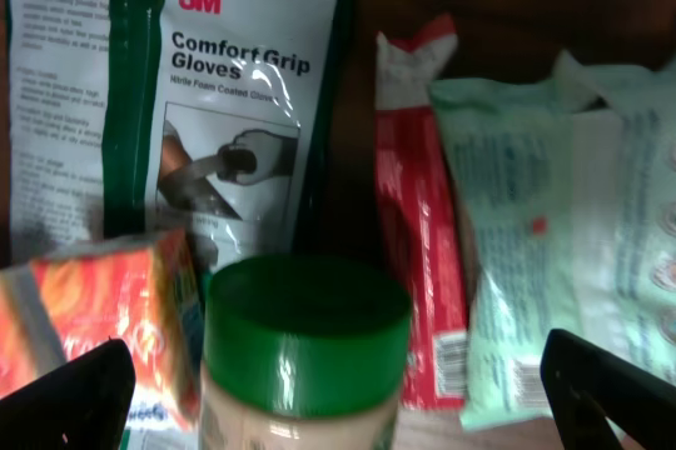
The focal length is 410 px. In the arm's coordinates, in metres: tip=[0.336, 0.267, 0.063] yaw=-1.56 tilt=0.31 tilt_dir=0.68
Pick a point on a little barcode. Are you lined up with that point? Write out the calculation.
Little barcode: at (451, 343)
Going straight down, the gripper lands at: (335, 354)
Gap right in the image ~ 0.034 m
Gap up in the image ~ -0.016 m (as if seen from straight overhead; perspective puts the point's pixel above the landing spot)
Image right, in the arm's axes = (cos(yaw), sin(yaw)) = (cos(-1.56), sin(-1.56)) = (0.011, -1.000)
Image up, in the arm's axes = (-sin(yaw), cos(yaw)) = (1.000, 0.011)
Move = gap right * image right + gap up * image up = 0.034 * (0.011, -1.000) + (-0.016) * (1.000, 0.011) = (-0.016, -0.034) m
New position = tip + move = (0.336, 0.267) + (-0.016, -0.034) = (0.320, 0.233) m
Distance to move = sqrt((-0.016)**2 + (-0.034)**2) = 0.038 m
Lined up (within 0.02 m)? 0.038 >= 0.02, so no
